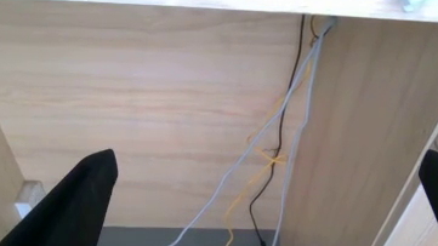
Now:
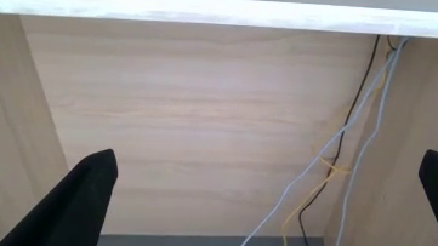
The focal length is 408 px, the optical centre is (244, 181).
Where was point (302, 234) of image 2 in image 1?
[254, 226]
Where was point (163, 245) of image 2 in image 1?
[116, 236]
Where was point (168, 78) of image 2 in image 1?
[99, 67]
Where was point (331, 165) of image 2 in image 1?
[272, 156]
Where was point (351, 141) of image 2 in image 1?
[290, 131]
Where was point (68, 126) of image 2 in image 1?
[8, 115]
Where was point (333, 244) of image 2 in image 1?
[283, 236]
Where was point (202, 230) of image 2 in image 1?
[155, 222]
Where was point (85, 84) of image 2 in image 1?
[19, 73]
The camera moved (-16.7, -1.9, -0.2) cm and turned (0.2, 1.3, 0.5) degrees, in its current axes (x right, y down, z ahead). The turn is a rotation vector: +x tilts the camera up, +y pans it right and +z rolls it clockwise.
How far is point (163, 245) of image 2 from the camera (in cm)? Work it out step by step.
In image 1: (116, 236)
Lens distortion: small
Corrected for the turn = (116, 236) rotated by (-0.2, -1.3, -0.5) degrees = (106, 239)
Shift in x = 106 - 163 = -57 px
Pixels from centre = 106 - 244 = -138 px
Depth = (focal length · move right - pixels from centre · move ahead) / shift = (408 · (-16.7) - (-138) · (-0.2)) / (-57) = (-6813.6 - 27.6) / (-57) = -6841.2 / (-57) = 120.0 cm
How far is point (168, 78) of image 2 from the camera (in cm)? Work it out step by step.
In image 1: (99, 67)
Lens distortion: small
Corrected for the turn = (99, 67) rotated by (-0.2, -1.3, -0.5) degrees = (88, 69)
Shift in x = 88 - 168 = -80 px
Pixels from centre = 88 - 244 = -156 px
Depth = (focal length · move right - pixels from centre · move ahead) / shift = (408 · (-16.7) - (-156) · (-0.2)) / (-80) = (-6813.6 - 31.2) / (-80) = -6844.8 / (-80) = 85.6 cm
